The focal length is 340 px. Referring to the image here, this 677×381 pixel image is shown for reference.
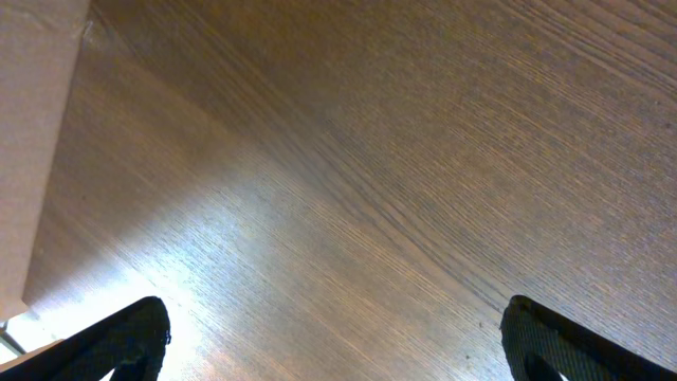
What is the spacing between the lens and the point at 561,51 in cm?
20.3

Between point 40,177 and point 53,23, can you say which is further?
point 40,177

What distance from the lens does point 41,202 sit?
0.40 metres

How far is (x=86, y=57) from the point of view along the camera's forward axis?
1.068 ft

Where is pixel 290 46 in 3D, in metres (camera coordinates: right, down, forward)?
(-0.037, -0.109, 0.256)

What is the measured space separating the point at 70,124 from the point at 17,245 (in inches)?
7.11

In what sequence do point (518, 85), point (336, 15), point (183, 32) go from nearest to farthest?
point (518, 85) → point (336, 15) → point (183, 32)

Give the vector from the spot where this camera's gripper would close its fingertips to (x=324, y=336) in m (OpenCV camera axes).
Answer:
(-0.013, 0.095, 0.210)

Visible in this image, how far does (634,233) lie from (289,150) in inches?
9.45

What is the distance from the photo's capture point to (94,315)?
16.26 inches

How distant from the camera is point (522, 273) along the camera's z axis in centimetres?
23.8

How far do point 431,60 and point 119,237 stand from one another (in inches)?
14.00

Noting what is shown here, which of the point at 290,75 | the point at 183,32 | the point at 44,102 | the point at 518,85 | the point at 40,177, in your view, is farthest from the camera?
the point at 40,177

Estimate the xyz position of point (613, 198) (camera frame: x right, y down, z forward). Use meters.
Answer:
(0.169, 0.004, 0.211)

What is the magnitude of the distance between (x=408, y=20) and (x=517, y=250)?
172mm

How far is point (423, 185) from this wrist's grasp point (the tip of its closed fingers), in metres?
0.17

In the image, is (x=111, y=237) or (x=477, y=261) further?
(x=111, y=237)

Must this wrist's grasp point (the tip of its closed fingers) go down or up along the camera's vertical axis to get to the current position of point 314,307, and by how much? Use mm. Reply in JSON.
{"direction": "down", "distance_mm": 68}

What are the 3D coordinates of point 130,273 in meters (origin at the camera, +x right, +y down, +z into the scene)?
(-0.229, 0.090, 0.373)

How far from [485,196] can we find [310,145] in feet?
0.44

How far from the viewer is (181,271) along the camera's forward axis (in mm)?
346

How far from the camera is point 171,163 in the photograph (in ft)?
1.04

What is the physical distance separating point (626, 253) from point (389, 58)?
0.20 metres

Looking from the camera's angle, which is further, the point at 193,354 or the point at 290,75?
the point at 193,354

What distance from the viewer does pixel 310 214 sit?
28.2 cm

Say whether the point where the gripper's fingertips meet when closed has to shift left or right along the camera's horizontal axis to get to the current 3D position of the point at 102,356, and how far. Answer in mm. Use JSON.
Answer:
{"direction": "left", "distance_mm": 47}

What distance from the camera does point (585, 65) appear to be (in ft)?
0.66
